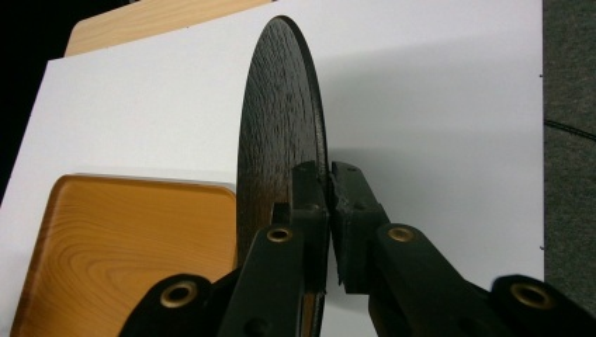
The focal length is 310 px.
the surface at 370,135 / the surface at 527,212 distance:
129 millimeters
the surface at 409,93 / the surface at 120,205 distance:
383 millimeters
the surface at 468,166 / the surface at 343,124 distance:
111 millimeters
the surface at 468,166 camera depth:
234 millimeters
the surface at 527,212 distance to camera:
211 millimeters
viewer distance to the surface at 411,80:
269 millimeters
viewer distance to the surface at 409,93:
267 millimeters
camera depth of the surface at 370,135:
275 millimeters
